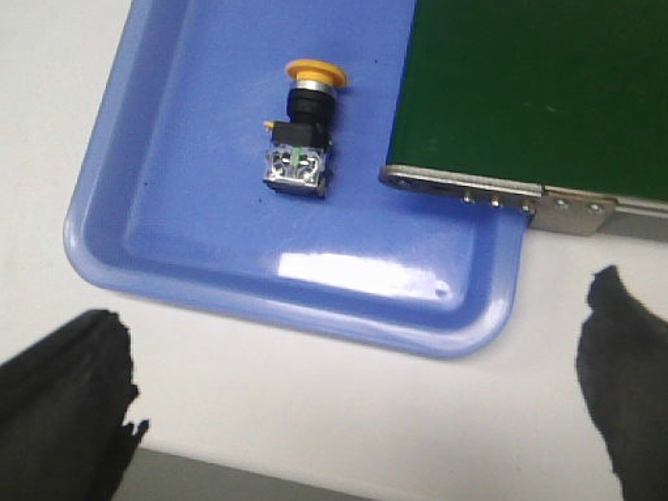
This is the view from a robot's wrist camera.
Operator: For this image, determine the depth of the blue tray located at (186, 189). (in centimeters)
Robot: about 40.6 cm
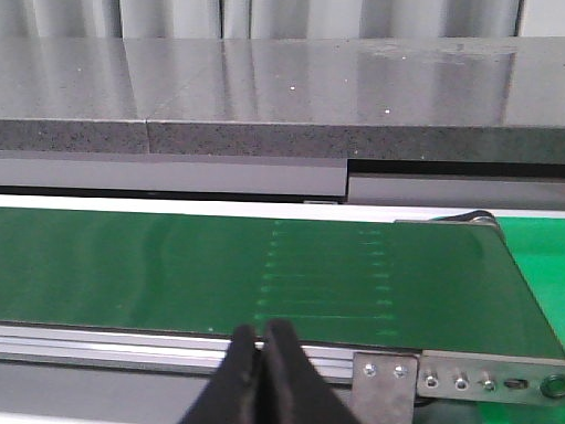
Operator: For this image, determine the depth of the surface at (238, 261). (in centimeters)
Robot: about 37.2 cm
